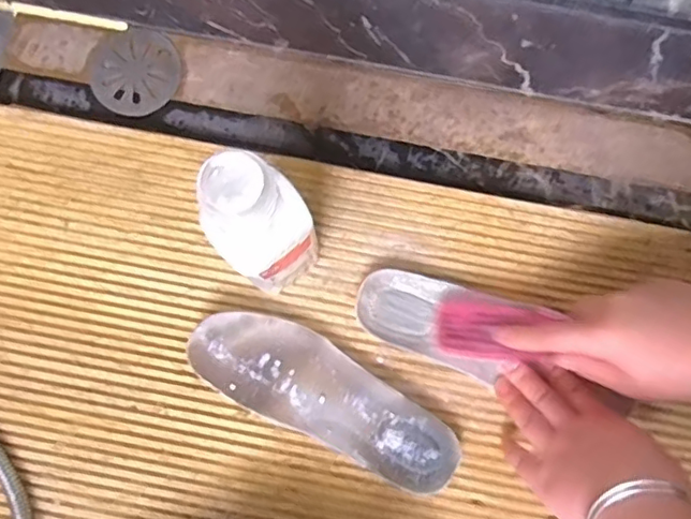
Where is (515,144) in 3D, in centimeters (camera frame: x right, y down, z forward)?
(14.6, -9.9, 54.1)

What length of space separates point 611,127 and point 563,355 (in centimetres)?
22.0

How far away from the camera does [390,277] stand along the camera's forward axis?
19.61 inches

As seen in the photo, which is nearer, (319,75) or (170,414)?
(170,414)

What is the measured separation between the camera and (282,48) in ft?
1.78

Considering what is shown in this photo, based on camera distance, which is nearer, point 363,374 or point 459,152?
point 363,374

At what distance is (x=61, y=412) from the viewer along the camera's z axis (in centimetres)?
49.2

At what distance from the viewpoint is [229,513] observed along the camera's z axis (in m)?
0.48

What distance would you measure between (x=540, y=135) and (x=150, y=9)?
1.129 ft

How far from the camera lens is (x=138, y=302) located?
0.51 meters

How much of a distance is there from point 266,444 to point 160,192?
221mm

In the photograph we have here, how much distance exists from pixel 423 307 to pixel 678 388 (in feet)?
0.61

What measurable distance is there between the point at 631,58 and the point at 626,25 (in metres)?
0.05

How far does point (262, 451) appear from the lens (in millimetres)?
491

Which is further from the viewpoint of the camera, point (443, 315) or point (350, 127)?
point (350, 127)

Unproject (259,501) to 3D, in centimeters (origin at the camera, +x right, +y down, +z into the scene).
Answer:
(-6.6, 18.6, 48.3)

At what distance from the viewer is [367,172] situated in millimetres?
525

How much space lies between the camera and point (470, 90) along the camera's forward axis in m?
0.54

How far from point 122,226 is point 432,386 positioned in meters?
0.28

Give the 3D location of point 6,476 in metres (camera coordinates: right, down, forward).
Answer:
(-0.259, 0.166, 0.481)

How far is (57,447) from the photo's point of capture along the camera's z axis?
490mm
